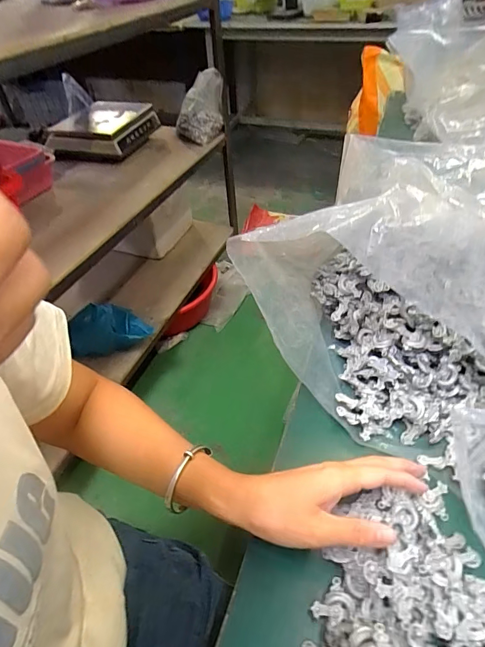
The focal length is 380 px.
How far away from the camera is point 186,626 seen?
0.35m

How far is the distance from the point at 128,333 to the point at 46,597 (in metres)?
0.90

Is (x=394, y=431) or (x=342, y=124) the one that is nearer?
(x=394, y=431)

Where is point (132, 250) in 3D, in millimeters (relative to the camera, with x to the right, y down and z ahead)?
(-445, -295, 1547)

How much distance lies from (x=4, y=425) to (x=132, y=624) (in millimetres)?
238

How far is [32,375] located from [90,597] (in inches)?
7.95

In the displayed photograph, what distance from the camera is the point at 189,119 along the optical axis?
134.4 centimetres

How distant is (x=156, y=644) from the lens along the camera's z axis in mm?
339

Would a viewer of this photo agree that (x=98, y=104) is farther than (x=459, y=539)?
Yes

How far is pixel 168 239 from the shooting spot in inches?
56.49

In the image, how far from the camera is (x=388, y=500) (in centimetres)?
31.7

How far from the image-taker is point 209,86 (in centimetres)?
139.0

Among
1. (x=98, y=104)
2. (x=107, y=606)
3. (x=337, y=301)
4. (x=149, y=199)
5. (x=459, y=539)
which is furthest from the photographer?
(x=98, y=104)

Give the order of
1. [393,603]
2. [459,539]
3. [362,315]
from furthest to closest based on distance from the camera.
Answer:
[362,315] > [459,539] > [393,603]

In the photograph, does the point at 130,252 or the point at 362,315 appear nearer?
the point at 362,315

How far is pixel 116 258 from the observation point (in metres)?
1.58

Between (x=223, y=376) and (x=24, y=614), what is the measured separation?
115.6cm

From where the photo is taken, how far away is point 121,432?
1.139 feet

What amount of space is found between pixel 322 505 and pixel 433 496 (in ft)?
0.39

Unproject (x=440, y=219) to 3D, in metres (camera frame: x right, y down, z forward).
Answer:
(0.156, -0.082, 0.300)

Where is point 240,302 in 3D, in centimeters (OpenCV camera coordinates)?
(-0.7, -8.4, 153.9)

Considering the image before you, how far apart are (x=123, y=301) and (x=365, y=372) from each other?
3.770ft

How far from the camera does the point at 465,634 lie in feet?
0.82
